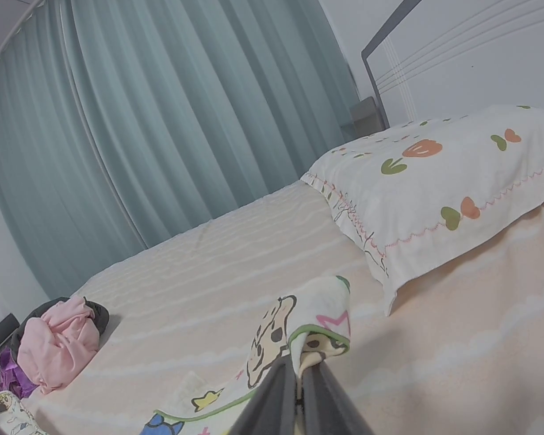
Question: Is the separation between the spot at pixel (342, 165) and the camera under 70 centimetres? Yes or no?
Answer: yes

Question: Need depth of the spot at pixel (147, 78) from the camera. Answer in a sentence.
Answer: The camera sees the spot at pixel (147, 78) at a depth of 122.1 centimetres.

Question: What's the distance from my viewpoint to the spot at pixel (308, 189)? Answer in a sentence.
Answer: The range from the camera to the spot at pixel (308, 189) is 72.9 centimetres.

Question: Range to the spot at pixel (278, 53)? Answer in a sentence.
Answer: The camera sees the spot at pixel (278, 53) at a depth of 117.9 centimetres.

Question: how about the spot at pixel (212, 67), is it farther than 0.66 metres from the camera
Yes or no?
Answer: yes

